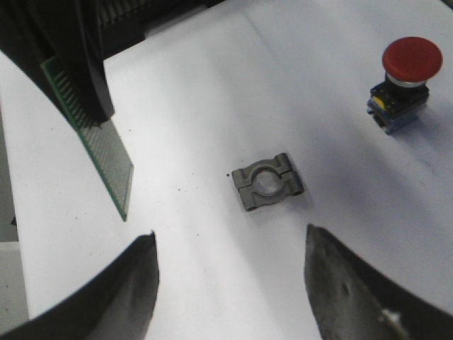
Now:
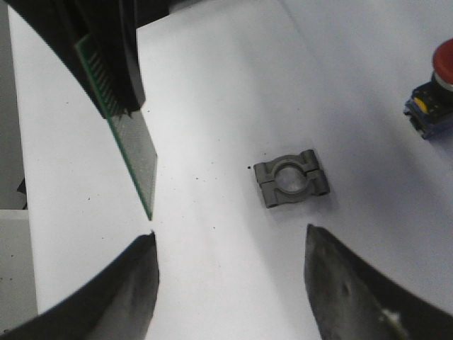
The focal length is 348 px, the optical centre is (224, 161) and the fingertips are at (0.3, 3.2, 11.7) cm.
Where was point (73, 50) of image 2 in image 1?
[40, 69]
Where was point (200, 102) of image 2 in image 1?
[178, 118]
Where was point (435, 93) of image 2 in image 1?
[390, 90]
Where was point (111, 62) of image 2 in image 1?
[78, 79]
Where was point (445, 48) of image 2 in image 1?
[392, 48]
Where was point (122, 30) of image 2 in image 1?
[84, 45]
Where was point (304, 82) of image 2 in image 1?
[274, 91]
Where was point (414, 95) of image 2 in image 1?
[372, 95]
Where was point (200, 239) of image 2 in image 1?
[186, 246]
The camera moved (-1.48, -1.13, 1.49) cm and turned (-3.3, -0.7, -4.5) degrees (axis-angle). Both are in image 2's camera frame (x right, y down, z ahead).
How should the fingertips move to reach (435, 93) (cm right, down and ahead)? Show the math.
Same point in image 1: (390, 90)
Lens distortion: small
Without the rotation = (390, 90) rotated by (3.3, 0.7, 4.5) degrees = (403, 82)
Disparity in x = 403 - 435 = -32 px
Pixels from centre = 403 - 224 = 179 px
Depth = (focal length * move right - pixels from centre * move ahead) / disparity = (348 * (-1.48) - 179 * 1.49) / (-32) = (-515.04 - 266.71) / (-32) = -781.75 / (-32) = 24.4 cm
Right of the camera: about 14.6 cm
Down from the camera: about -4.8 cm
Offset = (right, down, depth) - fingertips = (14.6, -4.8, 24.4) - (0.3, 3.2, 11.7) = (14.3, -8.0, 12.7) cm
Is that point where the fingertips would close? no
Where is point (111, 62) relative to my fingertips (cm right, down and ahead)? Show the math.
Same point in image 1: (78, 79)
Lens distortion: small
Without the rotation = (78, 79) rotated by (3.3, 0.7, 4.5) degrees = (88, 47)
Disparity in x = 88 - 111 = -23 px
Pixels from centre = 88 - 224 = -136 px
Depth = (focal length * move right - pixels from centre * move ahead) / disparity = (348 * (-1.48) - (-136) * 1.49) / (-23) = (-515.04 - (-202.64)) / (-23) = -312.4 / (-23) = 13.6 cm
Right of the camera = (x - centre x) * depth / focal length = (111 - 224) * 13.6 / 348 = -4.4 cm
Down from the camera = (y - centre y) * depth / focal length = (62 - 161) * 13.6 / 348 = -3.9 cm
Offset = (right, down, depth) - fingertips = (-4.4, -3.9, 13.6) - (0.3, 3.2, 11.7) = (-4.7, -7.1, 1.9) cm
Is that point where the fingertips would close? no
